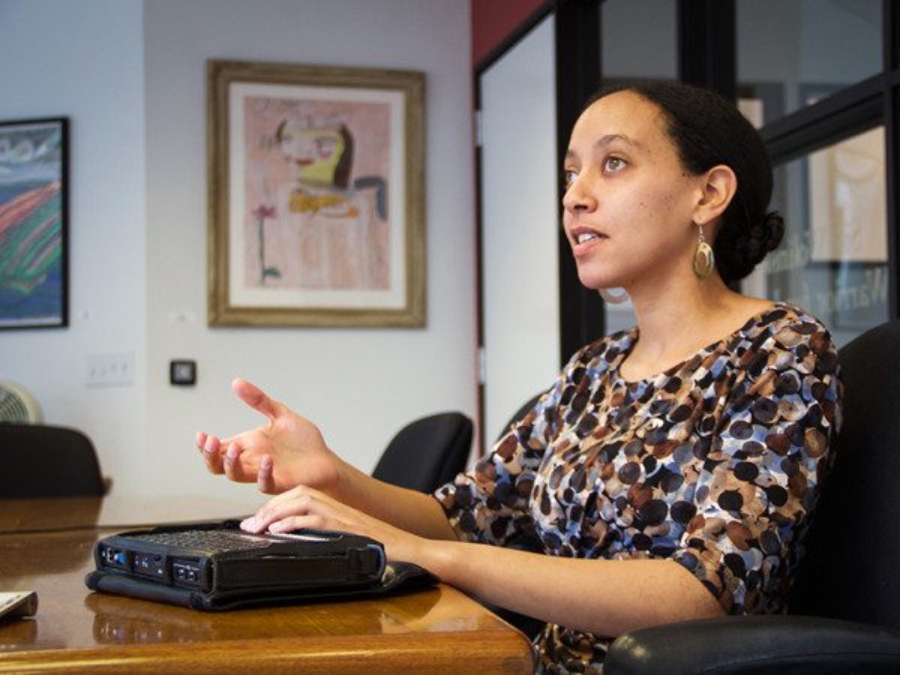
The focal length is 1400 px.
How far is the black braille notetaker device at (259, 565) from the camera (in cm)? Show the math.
Opposite edges: (93, 591), (414, 564)
Real span ≈ 29.1 cm
Apparent span = √((414 - 93)² + (591 - 564)²) = 322 px
Depth = focal length × real span / apparent span = 1400 × 29.1 / 322 = 126.5 cm
